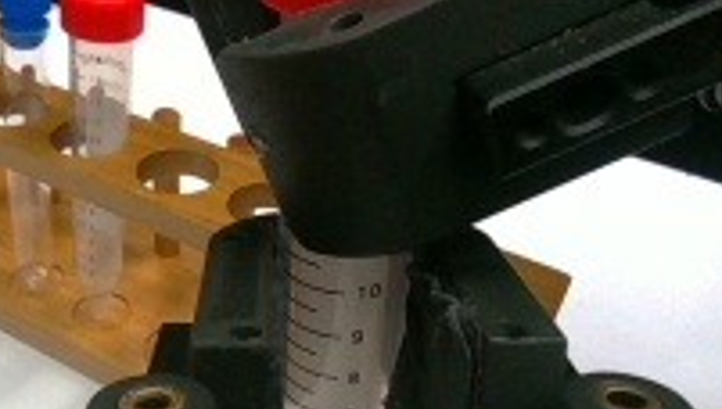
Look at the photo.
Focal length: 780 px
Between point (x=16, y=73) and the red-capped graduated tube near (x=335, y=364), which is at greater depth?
Point (x=16, y=73).

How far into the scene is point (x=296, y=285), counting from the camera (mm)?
Approx. 91 mm.

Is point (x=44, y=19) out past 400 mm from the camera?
No.

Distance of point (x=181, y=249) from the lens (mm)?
Approx. 290 mm.

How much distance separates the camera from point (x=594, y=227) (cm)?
Approx. 36.2 cm.

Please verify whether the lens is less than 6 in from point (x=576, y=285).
No.

